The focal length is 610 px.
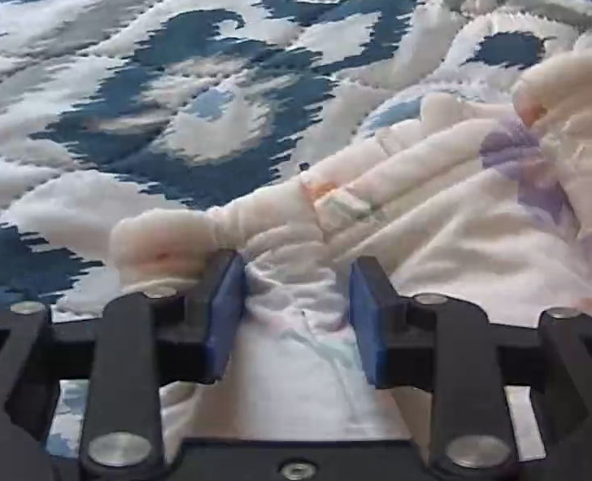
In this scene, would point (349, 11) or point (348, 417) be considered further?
point (349, 11)

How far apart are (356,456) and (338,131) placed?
5.28 inches

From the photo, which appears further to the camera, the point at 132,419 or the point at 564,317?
the point at 564,317

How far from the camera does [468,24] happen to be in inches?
9.08

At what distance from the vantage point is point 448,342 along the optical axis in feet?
0.290

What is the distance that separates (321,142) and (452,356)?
110 millimetres

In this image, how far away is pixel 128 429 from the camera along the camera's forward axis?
6.8 cm

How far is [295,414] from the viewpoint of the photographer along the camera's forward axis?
12.1 centimetres

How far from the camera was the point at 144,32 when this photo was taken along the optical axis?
19.6 centimetres

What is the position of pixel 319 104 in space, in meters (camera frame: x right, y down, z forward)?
(0.007, -0.043, 0.191)

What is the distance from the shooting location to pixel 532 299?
0.134 metres

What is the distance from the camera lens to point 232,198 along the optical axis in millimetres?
167

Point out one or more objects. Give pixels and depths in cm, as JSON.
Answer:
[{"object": "pinched pant leg", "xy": [298, 333], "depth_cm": 12.9}]

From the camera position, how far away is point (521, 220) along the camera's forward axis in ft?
0.477

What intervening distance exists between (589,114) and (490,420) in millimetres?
130

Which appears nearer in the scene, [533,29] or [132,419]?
[132,419]

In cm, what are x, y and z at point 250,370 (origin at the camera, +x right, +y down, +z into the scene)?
(-0.9, 2.7, 12.5)

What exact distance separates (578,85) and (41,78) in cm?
16.9
